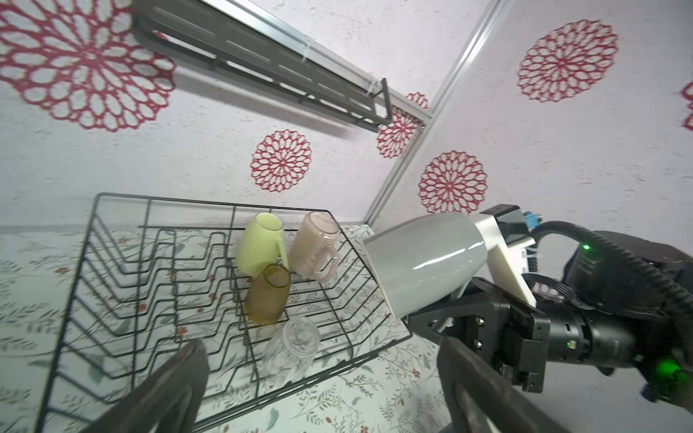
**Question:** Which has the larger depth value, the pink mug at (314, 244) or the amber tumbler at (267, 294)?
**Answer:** The pink mug.

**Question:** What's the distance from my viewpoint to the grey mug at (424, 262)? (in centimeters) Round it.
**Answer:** Around 21 cm.

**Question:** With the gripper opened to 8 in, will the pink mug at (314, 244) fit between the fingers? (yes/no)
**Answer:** Yes.

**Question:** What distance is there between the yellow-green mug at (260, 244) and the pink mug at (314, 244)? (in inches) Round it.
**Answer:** Around 4 in.

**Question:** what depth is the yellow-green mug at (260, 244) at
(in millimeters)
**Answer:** Around 456 mm.

